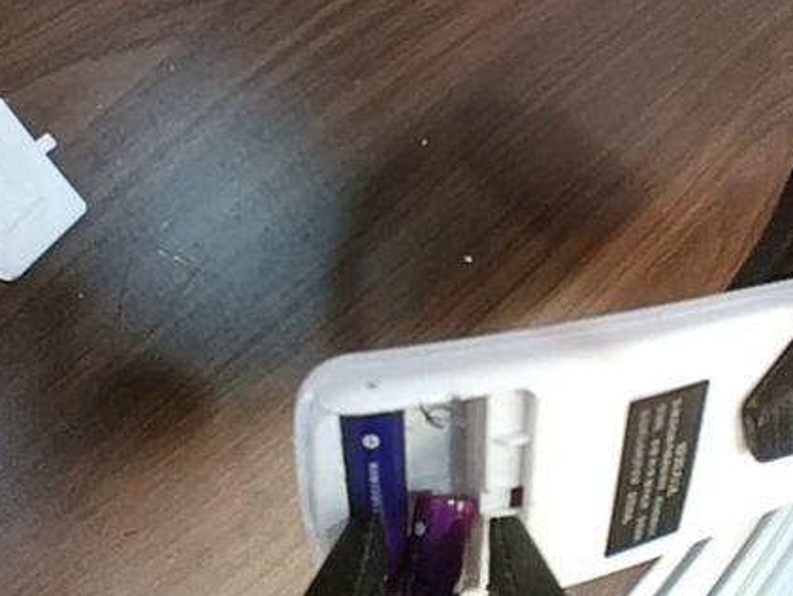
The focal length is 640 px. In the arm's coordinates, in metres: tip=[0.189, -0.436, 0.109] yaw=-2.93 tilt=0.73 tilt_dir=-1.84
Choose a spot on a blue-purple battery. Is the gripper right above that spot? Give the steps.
Blue-purple battery: pixel (443, 519)
Going straight down, the gripper lands at: (435, 541)
Error right in the image: about 0.001 m
Error up in the image: about 0.005 m
Image right, in the arm's axes = (cos(yaw), sin(yaw)) = (cos(-2.93), sin(-2.93)) = (-0.978, -0.210)
Image up, in the arm's axes = (-sin(yaw), cos(yaw)) = (0.210, -0.978)
Move = error right * image right + error up * image up = 0.001 * (-0.978, -0.210) + 0.005 * (0.210, -0.978) = (0.000, -0.005) m
New position = tip + move = (0.189, -0.436) + (0.000, -0.005) = (0.189, -0.441) m
Distance to move = sqrt(0.000^2 + (-0.005)^2) = 0.005 m
Lined up (within 0.02 m)? 0.005 < 0.02, so yes
